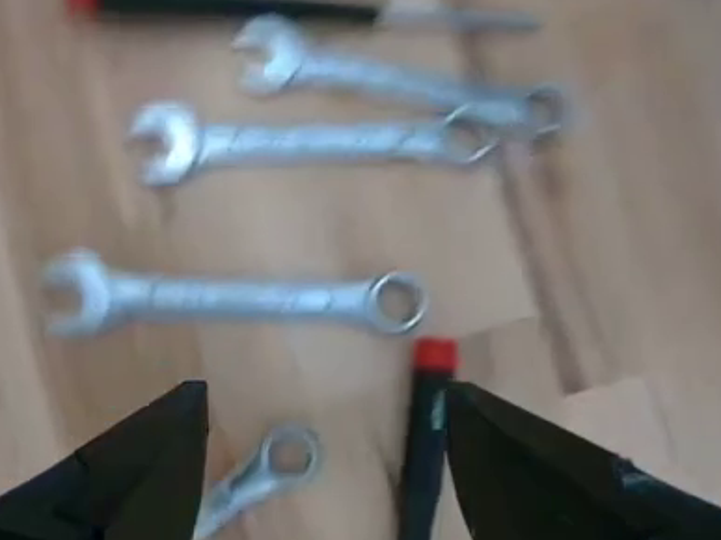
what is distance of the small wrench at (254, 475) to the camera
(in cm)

about 19.1 centimeters

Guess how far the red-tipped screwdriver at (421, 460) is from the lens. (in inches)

about 7.9 inches

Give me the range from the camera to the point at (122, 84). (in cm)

about 20.1 centimeters

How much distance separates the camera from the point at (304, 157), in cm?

about 21.3 centimeters

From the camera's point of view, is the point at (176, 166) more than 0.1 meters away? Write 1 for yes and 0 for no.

1

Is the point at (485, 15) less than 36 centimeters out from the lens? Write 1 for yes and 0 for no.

1

